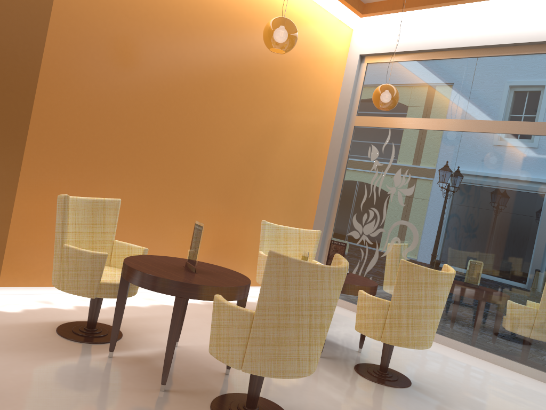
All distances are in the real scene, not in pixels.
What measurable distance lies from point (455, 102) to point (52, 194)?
4.59 metres

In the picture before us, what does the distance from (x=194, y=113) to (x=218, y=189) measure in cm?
92

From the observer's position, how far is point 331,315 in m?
2.67

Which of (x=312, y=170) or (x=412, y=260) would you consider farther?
(x=312, y=170)

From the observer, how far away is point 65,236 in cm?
331

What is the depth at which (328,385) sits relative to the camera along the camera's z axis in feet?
11.5

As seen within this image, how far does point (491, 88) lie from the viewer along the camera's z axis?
18.0 ft

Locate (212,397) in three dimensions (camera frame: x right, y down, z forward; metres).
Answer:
(-0.37, 1.19, 2.92)

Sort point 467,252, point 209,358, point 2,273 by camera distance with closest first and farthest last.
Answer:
point 209,358 → point 2,273 → point 467,252

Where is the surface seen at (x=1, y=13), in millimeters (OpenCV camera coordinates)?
(-2086, -1475, 3638)

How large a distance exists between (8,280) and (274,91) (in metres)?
3.58

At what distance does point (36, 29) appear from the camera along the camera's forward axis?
3830 millimetres

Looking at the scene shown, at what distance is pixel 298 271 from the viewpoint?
95.0 inches

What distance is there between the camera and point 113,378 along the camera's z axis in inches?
114

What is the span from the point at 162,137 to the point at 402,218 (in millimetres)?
3143

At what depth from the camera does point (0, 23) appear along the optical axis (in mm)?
3642

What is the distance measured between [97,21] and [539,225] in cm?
478

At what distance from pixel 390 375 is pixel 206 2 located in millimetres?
4039

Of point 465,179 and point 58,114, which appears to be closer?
point 58,114

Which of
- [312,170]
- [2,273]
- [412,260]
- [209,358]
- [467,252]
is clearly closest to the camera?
[209,358]

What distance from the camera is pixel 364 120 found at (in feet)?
21.6

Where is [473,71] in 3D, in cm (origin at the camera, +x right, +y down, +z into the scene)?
(239, -159, 564)
